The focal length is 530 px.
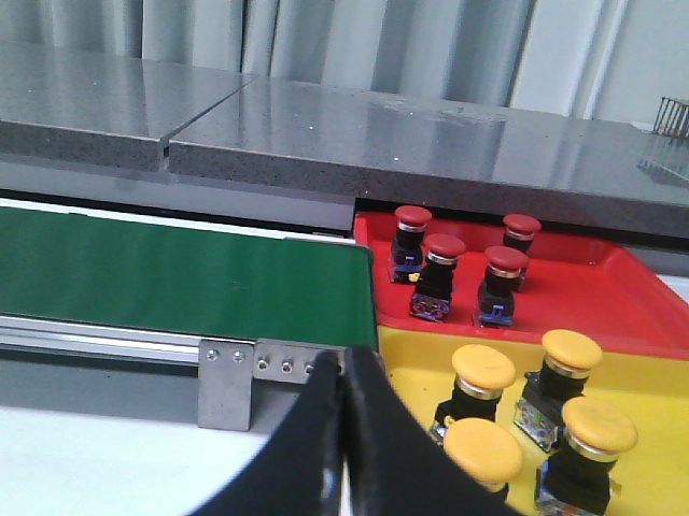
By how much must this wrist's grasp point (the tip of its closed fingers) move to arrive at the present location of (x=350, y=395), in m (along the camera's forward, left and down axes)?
(-0.023, 0.001, -0.006)

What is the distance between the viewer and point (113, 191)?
63.3 cm

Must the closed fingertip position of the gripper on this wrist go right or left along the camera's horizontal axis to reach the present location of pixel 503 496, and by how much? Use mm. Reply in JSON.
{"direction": "right", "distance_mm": 75}

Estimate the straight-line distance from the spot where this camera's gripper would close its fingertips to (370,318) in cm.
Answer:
24.6

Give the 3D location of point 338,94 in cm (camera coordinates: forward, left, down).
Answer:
(107.3, 0.5, -30.7)

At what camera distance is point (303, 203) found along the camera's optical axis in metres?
0.637

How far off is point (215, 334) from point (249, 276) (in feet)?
0.251

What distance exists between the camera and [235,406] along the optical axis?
1.119 feet

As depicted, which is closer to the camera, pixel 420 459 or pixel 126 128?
pixel 420 459

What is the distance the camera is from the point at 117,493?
0.297m

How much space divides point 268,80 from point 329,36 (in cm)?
18.5

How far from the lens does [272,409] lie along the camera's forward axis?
368 millimetres

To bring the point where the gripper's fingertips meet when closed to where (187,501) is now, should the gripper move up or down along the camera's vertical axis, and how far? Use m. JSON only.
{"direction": "down", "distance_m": 0.111}

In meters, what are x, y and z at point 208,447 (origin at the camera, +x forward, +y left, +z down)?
(0.333, 0.083, 0.126)

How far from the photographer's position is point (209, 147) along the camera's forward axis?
1.966 feet

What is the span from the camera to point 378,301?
51.5 centimetres

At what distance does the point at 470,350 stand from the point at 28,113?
587 millimetres

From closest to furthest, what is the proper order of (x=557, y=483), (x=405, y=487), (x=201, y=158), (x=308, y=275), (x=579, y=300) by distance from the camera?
(x=405, y=487) < (x=557, y=483) < (x=308, y=275) < (x=579, y=300) < (x=201, y=158)

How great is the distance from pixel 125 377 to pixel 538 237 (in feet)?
1.594

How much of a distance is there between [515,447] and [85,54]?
3.856 ft

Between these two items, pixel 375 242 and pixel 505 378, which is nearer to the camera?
pixel 505 378

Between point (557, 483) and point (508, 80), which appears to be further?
point (508, 80)

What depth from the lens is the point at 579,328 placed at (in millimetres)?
514

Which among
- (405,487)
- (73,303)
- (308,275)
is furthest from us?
(308,275)

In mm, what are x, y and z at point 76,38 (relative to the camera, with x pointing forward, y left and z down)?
(1174, 580, -456)

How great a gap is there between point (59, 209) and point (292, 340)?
44.1cm

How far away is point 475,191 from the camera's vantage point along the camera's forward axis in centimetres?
61.3
